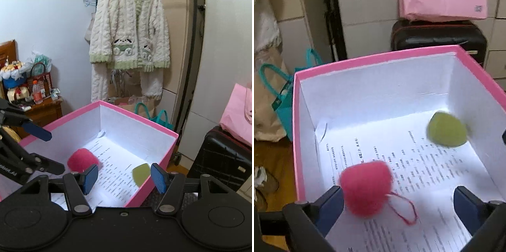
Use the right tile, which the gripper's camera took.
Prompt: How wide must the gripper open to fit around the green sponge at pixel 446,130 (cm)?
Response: 5.9 cm

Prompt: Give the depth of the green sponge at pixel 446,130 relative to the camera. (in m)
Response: 0.314 m

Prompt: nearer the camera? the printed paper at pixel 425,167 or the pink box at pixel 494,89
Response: the pink box

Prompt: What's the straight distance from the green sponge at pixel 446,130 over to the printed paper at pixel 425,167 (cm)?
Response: 5.9 cm

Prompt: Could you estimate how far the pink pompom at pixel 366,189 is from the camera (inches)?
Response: 9.6 in

